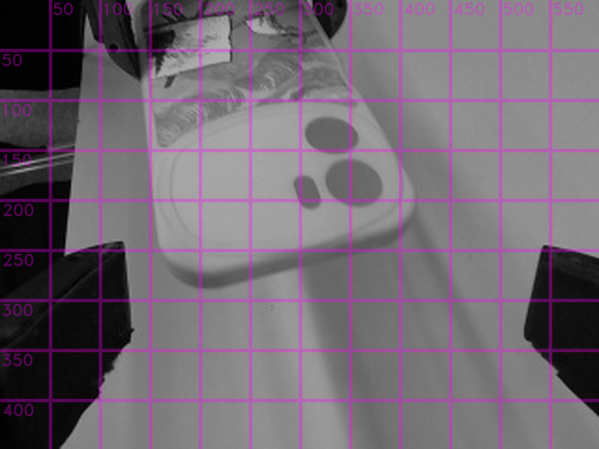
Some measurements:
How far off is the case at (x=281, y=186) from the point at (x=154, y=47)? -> 0.09 metres
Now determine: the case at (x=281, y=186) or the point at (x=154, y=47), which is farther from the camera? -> the point at (x=154, y=47)
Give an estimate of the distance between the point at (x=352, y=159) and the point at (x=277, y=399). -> 0.15 metres
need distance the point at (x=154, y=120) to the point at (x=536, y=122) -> 0.29 metres
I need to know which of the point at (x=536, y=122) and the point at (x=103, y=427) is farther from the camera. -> the point at (x=536, y=122)
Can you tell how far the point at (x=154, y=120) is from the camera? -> 0.14 metres
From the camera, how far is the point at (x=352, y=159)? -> 0.13 metres
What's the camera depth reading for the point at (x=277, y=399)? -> 0.22 metres
